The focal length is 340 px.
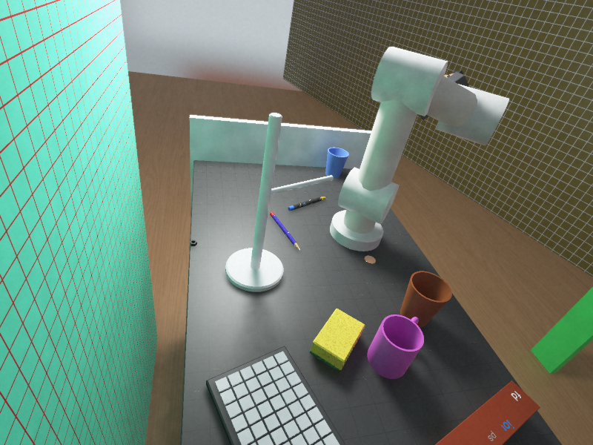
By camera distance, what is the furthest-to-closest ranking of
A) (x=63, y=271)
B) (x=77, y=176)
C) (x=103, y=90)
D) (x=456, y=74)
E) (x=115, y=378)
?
(x=456, y=74) → (x=115, y=378) → (x=103, y=90) → (x=77, y=176) → (x=63, y=271)

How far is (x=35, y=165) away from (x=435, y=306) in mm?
609

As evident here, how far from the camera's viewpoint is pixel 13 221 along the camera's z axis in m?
0.339

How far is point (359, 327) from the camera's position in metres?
0.581

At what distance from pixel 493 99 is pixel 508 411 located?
54.2 cm

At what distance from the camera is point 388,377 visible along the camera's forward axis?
0.547 m

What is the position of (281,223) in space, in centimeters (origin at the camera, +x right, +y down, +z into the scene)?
(-3.6, 0.3, 81.6)

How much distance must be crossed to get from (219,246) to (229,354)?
10.01 inches

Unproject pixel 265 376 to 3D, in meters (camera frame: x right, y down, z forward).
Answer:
(-0.045, 0.224, 0.500)

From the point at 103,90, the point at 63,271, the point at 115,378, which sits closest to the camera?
the point at 63,271

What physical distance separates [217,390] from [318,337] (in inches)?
6.71

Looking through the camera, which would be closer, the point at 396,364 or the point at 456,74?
the point at 396,364

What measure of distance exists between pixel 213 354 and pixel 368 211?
0.421m

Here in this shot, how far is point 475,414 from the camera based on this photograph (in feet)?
1.589

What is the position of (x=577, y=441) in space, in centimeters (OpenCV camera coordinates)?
(118.4, 92.2, 144.4)

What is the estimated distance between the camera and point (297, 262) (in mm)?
732

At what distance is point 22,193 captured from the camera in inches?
13.98

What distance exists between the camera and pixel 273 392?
0.482m

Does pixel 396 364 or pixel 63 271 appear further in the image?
pixel 396 364

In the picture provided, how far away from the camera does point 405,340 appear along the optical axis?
573 millimetres

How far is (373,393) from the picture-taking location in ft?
1.722

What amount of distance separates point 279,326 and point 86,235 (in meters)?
0.351

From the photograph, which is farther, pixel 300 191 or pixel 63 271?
pixel 300 191
